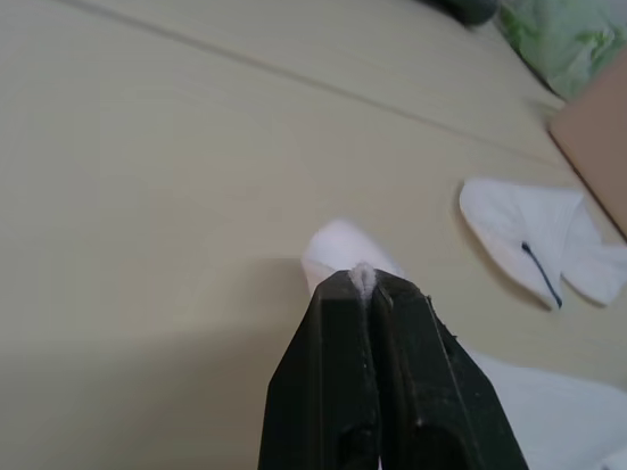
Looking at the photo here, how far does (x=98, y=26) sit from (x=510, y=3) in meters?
0.589

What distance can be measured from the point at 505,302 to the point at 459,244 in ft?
0.125

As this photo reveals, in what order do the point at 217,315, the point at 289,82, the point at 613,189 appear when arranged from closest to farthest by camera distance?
1. the point at 217,315
2. the point at 289,82
3. the point at 613,189

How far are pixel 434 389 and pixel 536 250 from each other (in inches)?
9.29

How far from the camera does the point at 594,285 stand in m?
0.287

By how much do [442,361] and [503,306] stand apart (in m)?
0.179

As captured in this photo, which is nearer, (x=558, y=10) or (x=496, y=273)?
(x=496, y=273)

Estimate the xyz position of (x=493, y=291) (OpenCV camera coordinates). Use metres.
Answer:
(0.092, 0.029, 0.230)

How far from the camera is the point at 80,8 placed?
21.0 cm

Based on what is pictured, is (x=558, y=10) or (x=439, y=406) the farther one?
(x=558, y=10)

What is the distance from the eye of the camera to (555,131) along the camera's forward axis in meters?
0.451

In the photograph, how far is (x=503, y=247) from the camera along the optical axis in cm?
24.8

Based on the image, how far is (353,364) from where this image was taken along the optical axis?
64 millimetres

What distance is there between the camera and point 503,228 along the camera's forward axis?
26.1cm

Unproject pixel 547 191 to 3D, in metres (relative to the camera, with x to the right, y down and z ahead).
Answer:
(0.163, -0.030, 0.311)

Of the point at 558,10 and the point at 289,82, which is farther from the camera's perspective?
the point at 558,10

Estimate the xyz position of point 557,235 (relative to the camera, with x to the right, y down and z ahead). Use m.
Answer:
(0.159, 0.000, 0.291)

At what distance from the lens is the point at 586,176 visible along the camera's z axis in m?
0.422

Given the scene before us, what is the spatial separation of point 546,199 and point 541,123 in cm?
20.8

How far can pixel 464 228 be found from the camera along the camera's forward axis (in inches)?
10.06

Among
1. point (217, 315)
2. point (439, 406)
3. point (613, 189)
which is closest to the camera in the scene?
point (439, 406)

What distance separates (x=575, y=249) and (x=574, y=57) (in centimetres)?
33.3

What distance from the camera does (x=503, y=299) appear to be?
230mm
